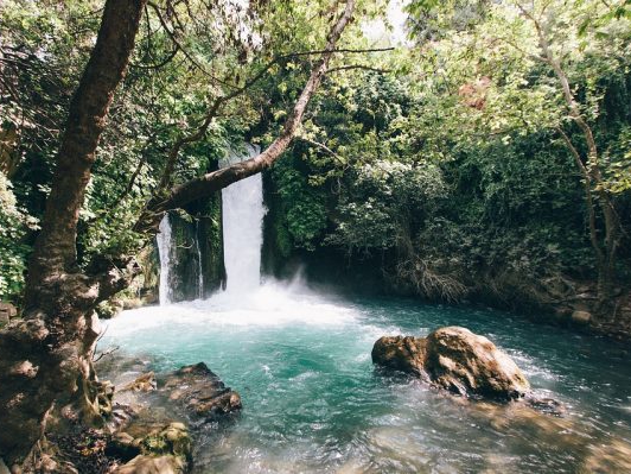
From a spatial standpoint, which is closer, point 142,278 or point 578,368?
point 578,368

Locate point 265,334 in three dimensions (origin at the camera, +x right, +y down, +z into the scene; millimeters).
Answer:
(-1515, 2892, 10335)

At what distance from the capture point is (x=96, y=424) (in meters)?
4.21

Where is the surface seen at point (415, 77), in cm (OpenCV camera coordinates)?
(157, -251, 559)

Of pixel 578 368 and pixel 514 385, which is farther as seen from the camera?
pixel 578 368

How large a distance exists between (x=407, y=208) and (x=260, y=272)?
24.4 ft

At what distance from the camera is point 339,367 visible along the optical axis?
808cm

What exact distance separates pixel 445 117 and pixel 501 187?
4.32 metres

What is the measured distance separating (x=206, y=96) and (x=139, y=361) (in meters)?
7.21

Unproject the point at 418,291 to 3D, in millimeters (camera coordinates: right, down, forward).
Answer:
(4261, 2285, 14819)

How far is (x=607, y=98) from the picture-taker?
37.6 feet

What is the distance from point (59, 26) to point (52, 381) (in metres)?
6.12

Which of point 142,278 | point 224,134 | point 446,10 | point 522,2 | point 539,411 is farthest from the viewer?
point 224,134

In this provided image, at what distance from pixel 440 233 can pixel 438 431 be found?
33.5 feet

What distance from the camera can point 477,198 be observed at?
573 inches

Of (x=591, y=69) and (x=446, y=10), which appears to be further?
(x=591, y=69)

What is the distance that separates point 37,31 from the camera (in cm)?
492

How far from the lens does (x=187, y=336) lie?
9.75 meters

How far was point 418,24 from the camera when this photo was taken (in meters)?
4.57

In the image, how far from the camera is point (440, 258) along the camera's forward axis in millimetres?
14303

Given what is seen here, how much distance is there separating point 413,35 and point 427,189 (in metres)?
10.8

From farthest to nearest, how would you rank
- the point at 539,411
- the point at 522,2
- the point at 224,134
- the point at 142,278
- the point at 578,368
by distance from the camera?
the point at 224,134, the point at 142,278, the point at 522,2, the point at 578,368, the point at 539,411

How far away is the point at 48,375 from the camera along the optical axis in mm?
2678
